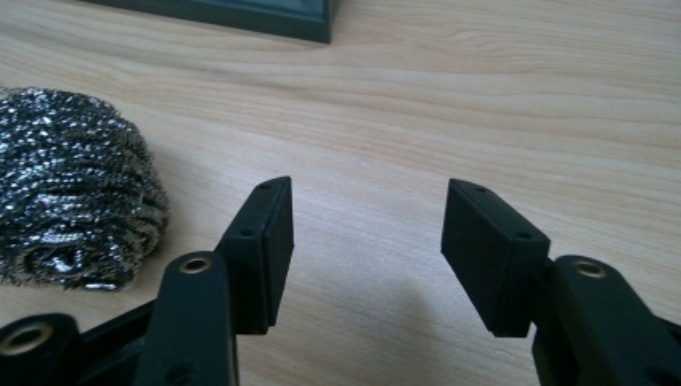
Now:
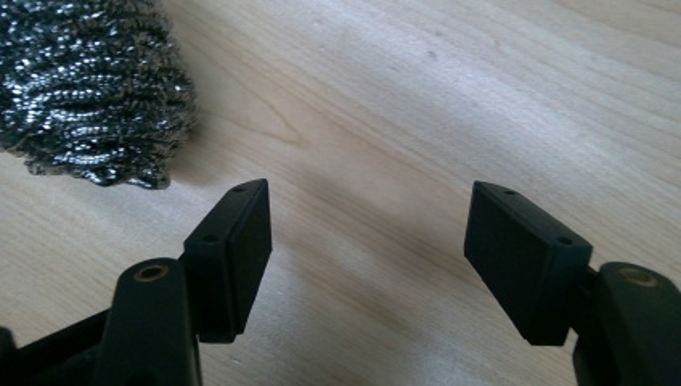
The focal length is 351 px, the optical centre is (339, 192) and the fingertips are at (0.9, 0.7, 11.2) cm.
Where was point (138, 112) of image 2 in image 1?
[117, 200]
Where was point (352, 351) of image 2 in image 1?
out of view
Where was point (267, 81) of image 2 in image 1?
[232, 199]
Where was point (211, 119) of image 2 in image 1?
[178, 237]
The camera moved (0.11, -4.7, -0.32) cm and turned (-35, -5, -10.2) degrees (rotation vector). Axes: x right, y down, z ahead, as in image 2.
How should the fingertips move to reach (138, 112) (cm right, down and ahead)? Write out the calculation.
Match in image 1: (117, 200)
Lens distortion: small
Without the rotation = (117, 200) rotated by (35, 5, 10.2) degrees = (136, -84)
Shift in y = -84 - 112 = -196 px
Pixels from centre = -84 - 192 = -276 px
Depth = (focal length × move down - pixels from centre × move ahead) / shift = (351 × (-4.7) - (-276) × (-0.32)) / (-196) = (-1649.7 - 88.32) / (-196) = -1738.02 / (-196) = 8.9 cm
Right of the camera = (x - centre x) × depth / focal length = (138 - 339) × 8.9 / 351 = -5.1 cm
Down from the camera = (y - centre y) × depth / focal length = (112 - 192) × 8.9 / 351 = -2.0 cm
Offset = (right, down, depth) - fingertips = (-5.1, -2.0, 8.9) - (0.9, 0.7, 11.2) = (-6.0, -2.7, -2.3) cm
Is that point where the fingertips would close? no
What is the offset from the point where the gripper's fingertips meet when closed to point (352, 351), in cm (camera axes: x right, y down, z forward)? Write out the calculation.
Match in image 1: out of view, so can't triangulate
Depth by eye ≈ 12.4 cm
Right of the camera = (x - centre x) × depth / focal length = (352 - 339) × 12.4 / 351 = 0.5 cm
Down from the camera = (y - centre y) × depth / focal length = (351 - 192) × 12.4 / 351 = 5.6 cm
Offset = (right, down, depth) - fingertips = (0.5, 5.6, 12.4) - (0.9, 0.7, 11.2) = (-0.4, 4.9, 1.2) cm
Is that point where the fingertips would close? no
